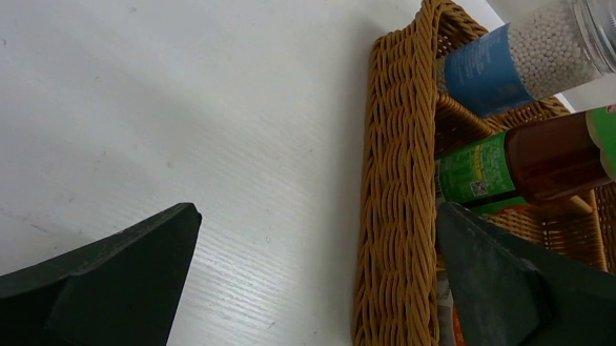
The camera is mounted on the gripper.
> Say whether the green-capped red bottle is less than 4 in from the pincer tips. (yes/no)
No.
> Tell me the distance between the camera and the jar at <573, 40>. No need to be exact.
10 in.
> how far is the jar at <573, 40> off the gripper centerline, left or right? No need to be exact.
6 in right.
